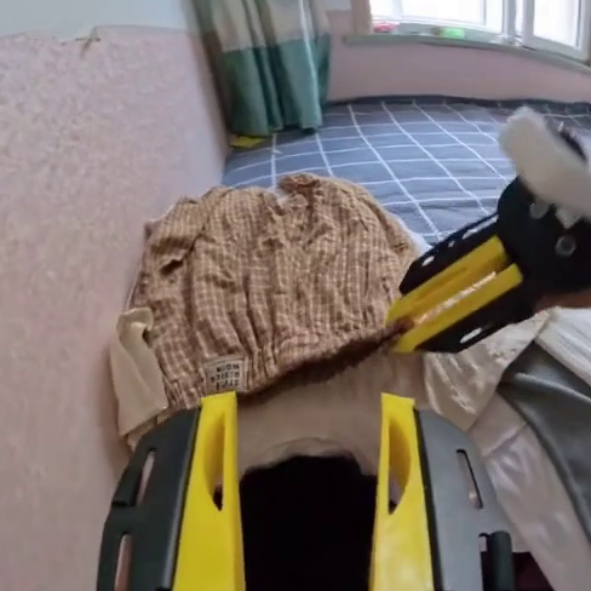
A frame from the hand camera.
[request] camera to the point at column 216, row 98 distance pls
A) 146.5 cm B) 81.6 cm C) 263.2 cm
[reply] A
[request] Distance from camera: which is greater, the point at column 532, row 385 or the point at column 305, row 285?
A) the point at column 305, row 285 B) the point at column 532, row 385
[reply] A
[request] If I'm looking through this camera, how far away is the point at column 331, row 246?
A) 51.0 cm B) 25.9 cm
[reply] A
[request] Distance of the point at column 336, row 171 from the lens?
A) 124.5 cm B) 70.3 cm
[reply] A
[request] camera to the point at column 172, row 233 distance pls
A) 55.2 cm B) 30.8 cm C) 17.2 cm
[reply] A
